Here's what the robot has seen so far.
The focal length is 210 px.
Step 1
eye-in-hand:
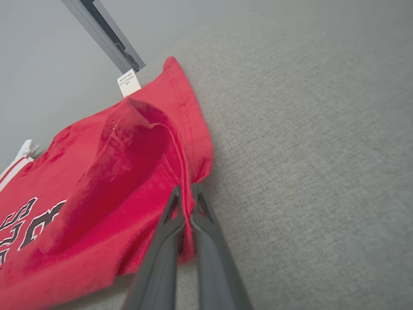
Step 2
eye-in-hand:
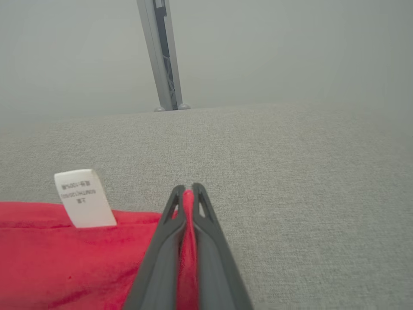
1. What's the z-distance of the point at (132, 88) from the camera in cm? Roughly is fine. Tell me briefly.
Depth: 63 centimetres.
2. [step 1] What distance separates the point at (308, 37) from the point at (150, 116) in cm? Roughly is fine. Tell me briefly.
Roughly 15 centimetres in a straight line.
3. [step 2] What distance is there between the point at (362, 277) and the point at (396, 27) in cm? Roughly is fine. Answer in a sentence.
That's roughly 66 centimetres.
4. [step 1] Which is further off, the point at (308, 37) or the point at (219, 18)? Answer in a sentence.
The point at (219, 18) is deeper.
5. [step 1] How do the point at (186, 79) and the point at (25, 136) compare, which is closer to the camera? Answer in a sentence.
That's the point at (186, 79).
